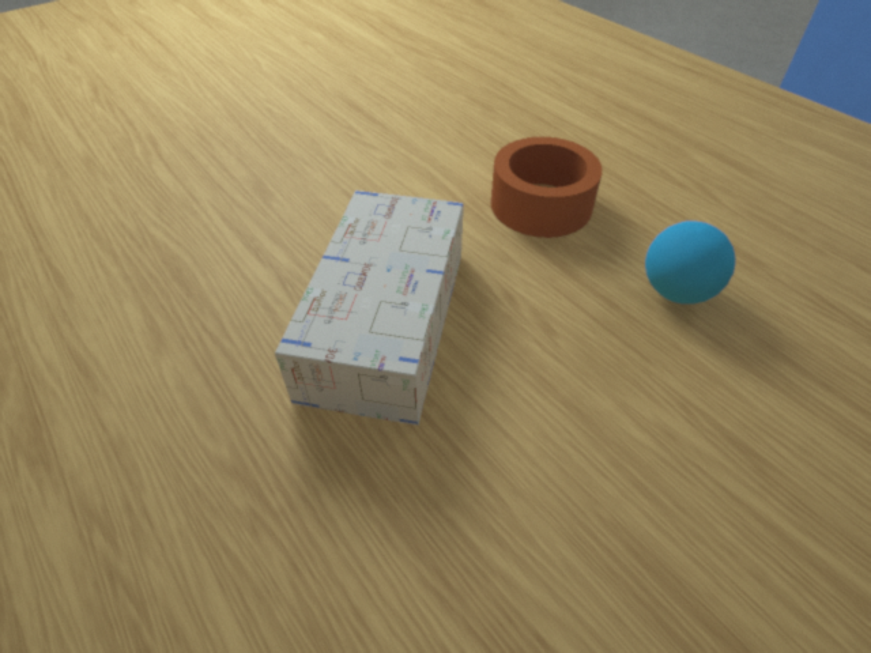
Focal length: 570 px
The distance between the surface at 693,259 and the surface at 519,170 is 217 mm.
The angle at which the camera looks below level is 48 degrees.
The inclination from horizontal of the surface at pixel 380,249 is 0 degrees.
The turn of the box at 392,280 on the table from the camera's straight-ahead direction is 12 degrees.
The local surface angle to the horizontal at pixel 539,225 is 90 degrees.
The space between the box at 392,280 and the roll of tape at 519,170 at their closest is 63 mm.
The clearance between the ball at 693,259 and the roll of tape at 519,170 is 78 mm.
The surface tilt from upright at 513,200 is 0 degrees.
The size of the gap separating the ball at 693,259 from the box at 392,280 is 160 mm.
